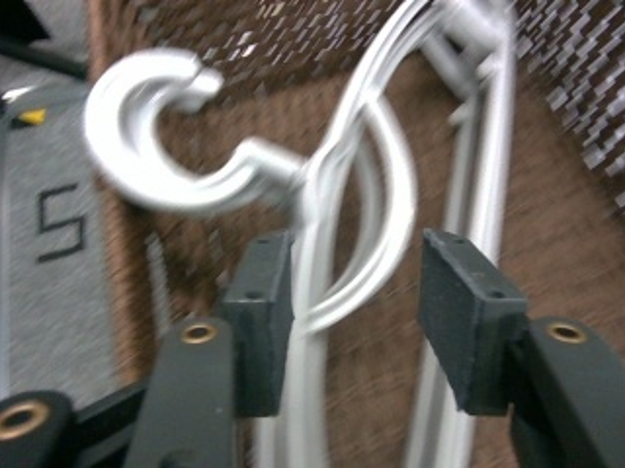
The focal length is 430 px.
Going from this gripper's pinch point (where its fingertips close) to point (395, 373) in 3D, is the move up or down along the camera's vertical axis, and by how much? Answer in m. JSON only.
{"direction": "down", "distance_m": 0.068}

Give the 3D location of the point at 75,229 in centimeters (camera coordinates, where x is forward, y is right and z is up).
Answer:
(104.7, -57.9, 1.2)

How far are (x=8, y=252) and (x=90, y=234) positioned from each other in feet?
0.65

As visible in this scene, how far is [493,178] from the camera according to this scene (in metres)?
0.26

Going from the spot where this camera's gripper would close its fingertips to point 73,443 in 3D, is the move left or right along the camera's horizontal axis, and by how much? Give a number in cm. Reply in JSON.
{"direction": "left", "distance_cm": 4.6}

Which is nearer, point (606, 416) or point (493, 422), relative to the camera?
point (606, 416)

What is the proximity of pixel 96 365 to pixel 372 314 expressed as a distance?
0.86 m

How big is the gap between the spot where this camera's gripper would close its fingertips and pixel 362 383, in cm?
13.6

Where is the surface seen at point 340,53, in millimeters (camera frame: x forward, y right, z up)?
(315, 21, 135)

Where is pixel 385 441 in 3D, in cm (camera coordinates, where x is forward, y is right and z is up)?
(21.6, 3.8, -10.7)

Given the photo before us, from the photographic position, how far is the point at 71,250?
102.5cm

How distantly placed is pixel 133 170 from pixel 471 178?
0.661ft

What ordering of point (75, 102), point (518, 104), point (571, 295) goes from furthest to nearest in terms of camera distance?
1. point (75, 102)
2. point (518, 104)
3. point (571, 295)

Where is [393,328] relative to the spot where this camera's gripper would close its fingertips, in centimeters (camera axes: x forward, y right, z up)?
(12.5, 3.3, -4.6)

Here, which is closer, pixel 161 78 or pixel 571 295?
pixel 161 78

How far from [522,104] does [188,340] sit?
299 mm

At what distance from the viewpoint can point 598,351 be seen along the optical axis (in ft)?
0.20

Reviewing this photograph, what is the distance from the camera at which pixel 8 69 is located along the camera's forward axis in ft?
4.20

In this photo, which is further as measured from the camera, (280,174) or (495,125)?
(495,125)

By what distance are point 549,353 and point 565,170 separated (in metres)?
0.25

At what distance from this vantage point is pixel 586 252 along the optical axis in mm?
247

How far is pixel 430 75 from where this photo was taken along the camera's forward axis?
0.31m

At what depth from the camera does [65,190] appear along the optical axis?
1.10 metres

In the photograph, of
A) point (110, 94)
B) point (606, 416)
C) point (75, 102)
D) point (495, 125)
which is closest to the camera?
point (606, 416)

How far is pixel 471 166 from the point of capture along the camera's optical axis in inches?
10.71

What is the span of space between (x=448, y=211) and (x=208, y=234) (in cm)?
14.8

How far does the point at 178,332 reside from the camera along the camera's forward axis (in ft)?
0.24
